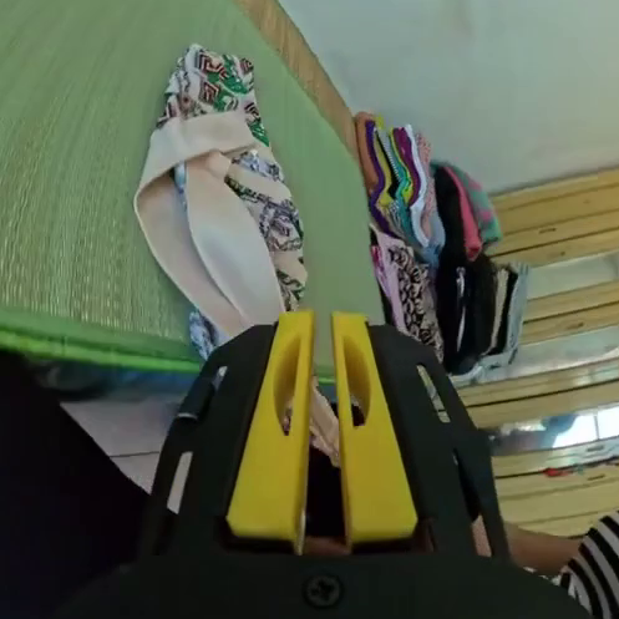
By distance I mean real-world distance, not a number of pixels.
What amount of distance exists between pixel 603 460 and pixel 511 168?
6.387ft

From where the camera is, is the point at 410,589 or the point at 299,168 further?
the point at 299,168

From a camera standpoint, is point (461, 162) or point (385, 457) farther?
point (461, 162)

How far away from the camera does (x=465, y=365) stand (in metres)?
1.71

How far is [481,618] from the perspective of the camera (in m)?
0.04

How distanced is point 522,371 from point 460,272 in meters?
0.91

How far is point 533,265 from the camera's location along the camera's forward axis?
2.02 m

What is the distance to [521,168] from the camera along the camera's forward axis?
1.86 metres

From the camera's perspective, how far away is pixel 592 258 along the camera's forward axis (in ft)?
6.04

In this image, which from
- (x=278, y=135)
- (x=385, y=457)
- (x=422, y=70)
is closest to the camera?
(x=385, y=457)

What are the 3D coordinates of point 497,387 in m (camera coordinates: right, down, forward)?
(1.236, 0.507, 2.058)

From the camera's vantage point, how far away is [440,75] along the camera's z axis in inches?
49.24

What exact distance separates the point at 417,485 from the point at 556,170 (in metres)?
2.56

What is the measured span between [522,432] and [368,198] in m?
1.84

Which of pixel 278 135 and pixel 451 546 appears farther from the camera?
pixel 278 135

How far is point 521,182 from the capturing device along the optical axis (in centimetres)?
200.1

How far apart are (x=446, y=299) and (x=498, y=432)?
108.3 cm

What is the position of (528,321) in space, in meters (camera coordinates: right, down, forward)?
(1.458, 0.069, 2.050)

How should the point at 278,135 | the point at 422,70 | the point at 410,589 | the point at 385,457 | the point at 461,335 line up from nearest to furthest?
the point at 410,589, the point at 385,457, the point at 278,135, the point at 422,70, the point at 461,335

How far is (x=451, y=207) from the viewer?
69.68 inches

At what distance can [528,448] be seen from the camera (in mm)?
1939

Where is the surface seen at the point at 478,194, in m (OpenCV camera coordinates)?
(0.923, -0.640, 1.732)

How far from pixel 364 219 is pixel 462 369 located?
99.7 centimetres
